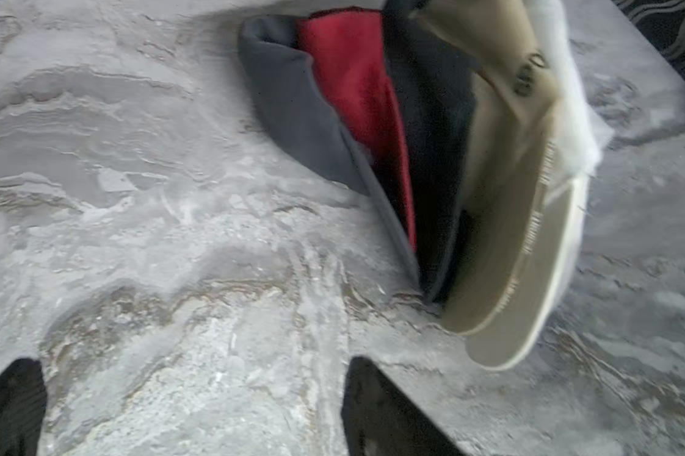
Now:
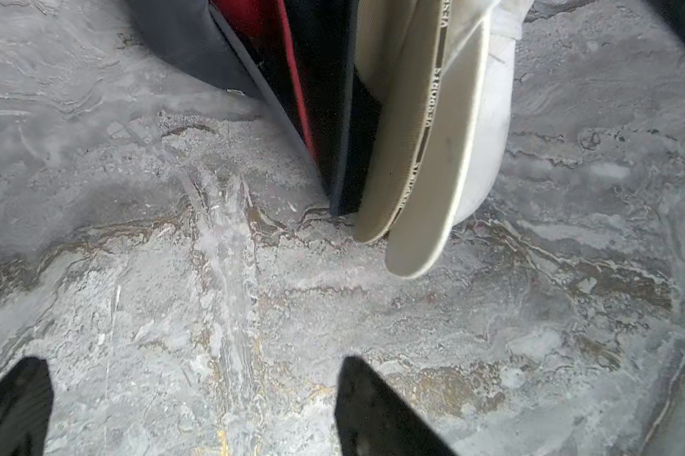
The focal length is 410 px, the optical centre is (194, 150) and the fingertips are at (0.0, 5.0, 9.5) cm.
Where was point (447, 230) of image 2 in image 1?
[533, 336]
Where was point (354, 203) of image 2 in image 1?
[443, 297]
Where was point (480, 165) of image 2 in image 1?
[561, 286]
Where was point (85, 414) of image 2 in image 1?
[204, 438]
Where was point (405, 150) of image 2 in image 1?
[503, 268]
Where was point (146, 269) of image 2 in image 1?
[257, 323]
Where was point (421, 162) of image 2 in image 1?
[520, 280]
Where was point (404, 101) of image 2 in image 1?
[503, 229]
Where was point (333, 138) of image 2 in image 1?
[432, 241]
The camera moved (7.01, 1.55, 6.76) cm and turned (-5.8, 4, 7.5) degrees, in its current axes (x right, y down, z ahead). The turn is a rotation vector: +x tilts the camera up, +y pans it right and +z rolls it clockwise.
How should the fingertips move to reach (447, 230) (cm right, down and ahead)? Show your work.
Match in image 1: (533, 336)
Lens distortion: small
Corrected for the turn = (533, 336) rotated by (5.8, -4, -7.5) degrees = (494, 240)
Disparity in x = 494 - 447 = 47 px
Pixels from centre = 494 - 194 = 300 px
Depth = (focal length * move right - pixels from centre * move ahead) / disparity = (410 * 7.01 - 300 * 6.76) / 47 = (2874.1 - 2028) / 47 = 846.1 / 47 = 18.0 cm
Right of the camera ~ 11.2 cm
Down from the camera ~ 3.3 cm
Offset = (right, down, depth) - fingertips = (11.2, 3.3, 18.0) - (0.0, 5.0, 9.5) = (11.2, -1.7, 8.5) cm
Between the fingers? no
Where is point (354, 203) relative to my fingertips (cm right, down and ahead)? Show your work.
Match in image 1: (443, 297)
Lens distortion: small
Corrected for the turn = (443, 297) rotated by (5.8, -4, -7.5) degrees = (413, 218)
Disparity in x = 413 - 354 = 59 px
Pixels from centre = 413 - 194 = 219 px
Depth = (focal length * move right - pixels from centre * move ahead) / disparity = (410 * 7.01 - 219 * 6.76) / 59 = (2874.1 - 1480.44) / 59 = 1393.66 / 59 = 23.6 cm
Right of the camera ~ 9.3 cm
Down from the camera ~ 2.9 cm
Offset = (right, down, depth) - fingertips = (9.3, 2.9, 23.6) - (0.0, 5.0, 9.5) = (9.3, -2.1, 14.1) cm
Between the fingers? no
